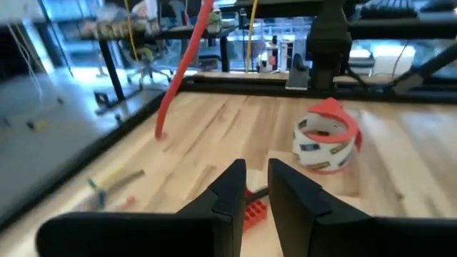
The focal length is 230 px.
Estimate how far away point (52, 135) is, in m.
2.169
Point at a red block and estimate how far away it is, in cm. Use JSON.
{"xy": [255, 209], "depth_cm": 25.7}
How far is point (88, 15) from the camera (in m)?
3.483
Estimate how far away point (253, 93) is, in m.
0.579
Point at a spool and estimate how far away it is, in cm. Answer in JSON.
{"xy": [332, 150], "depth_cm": 29.9}
